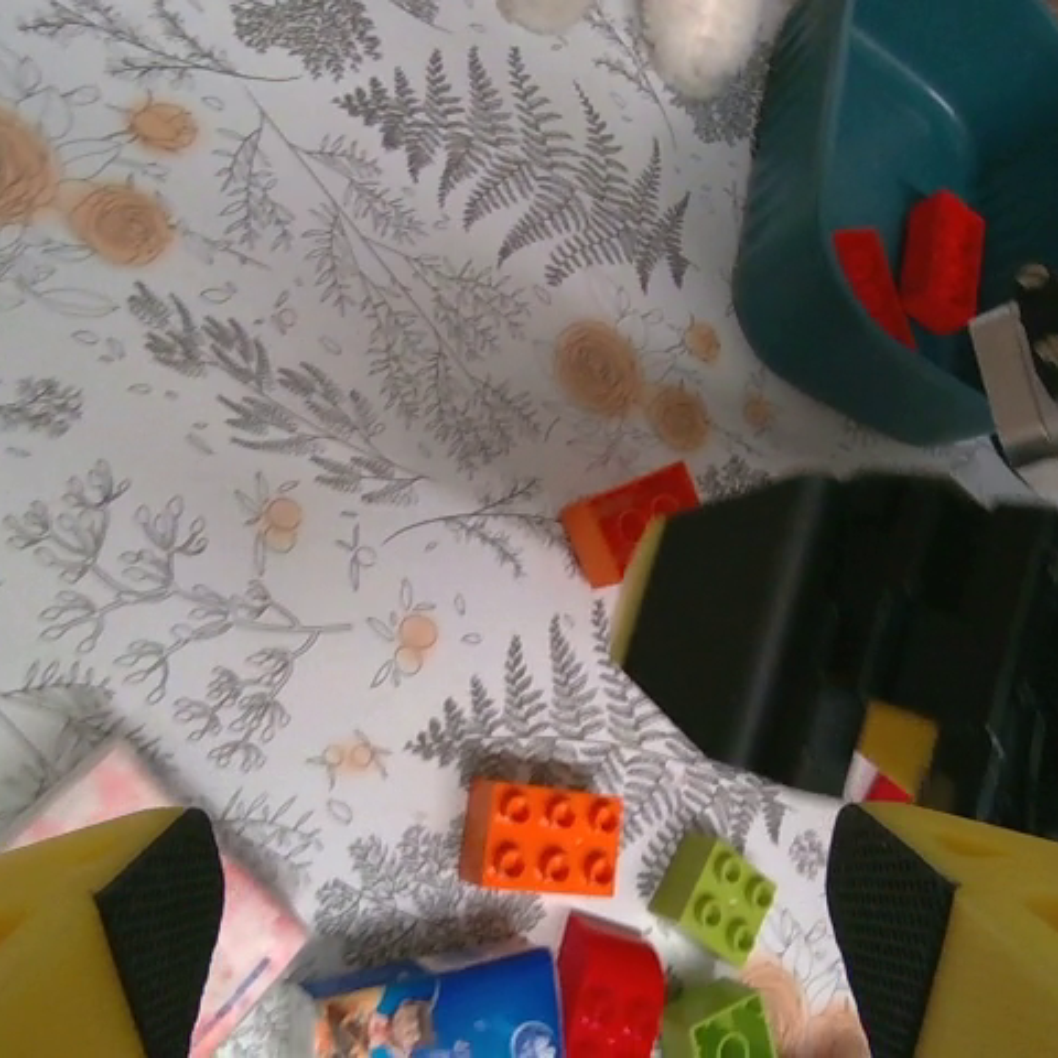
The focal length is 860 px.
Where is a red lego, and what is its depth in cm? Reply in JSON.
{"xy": [944, 254], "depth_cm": 41.2}
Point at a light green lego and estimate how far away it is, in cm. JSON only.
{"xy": [713, 893], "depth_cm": 29.3}
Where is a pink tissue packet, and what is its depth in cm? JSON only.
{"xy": [258, 942], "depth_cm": 22.0}
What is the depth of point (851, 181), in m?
0.428
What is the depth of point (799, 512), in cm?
16.4
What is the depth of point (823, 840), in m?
0.343
